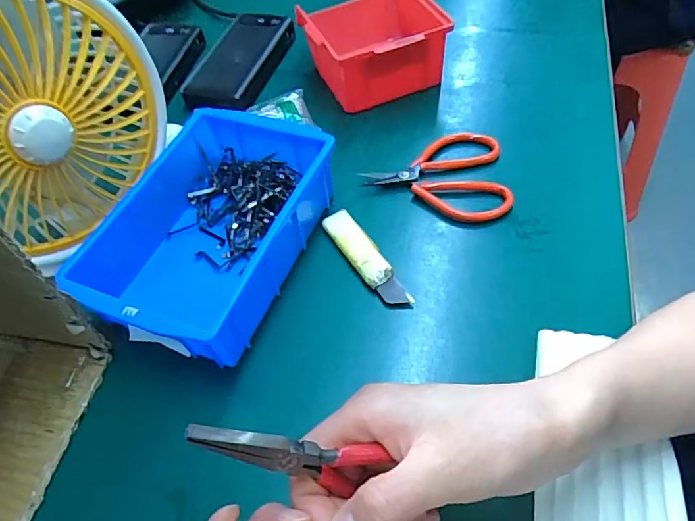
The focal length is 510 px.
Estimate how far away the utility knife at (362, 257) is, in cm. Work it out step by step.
Edge pixels: (332, 214), (402, 304)
Actual size across the view: about 9.1 cm
Size in the image = sqrt((402 - 332)^2 + (304 - 214)^2) = 114 px
Distance = focal length * actual size / size in the image = 510 * 9.1 / 114 = 40.7 cm
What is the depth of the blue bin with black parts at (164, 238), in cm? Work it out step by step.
Edge pixels: (264, 117), (136, 339)
Actual size across the view: about 20.4 cm
Size in the image = sqrt((264 - 136)^2 + (339 - 117)^2) = 256 px
Distance = focal length * actual size / size in the image = 510 * 20.4 / 256 = 40.6 cm
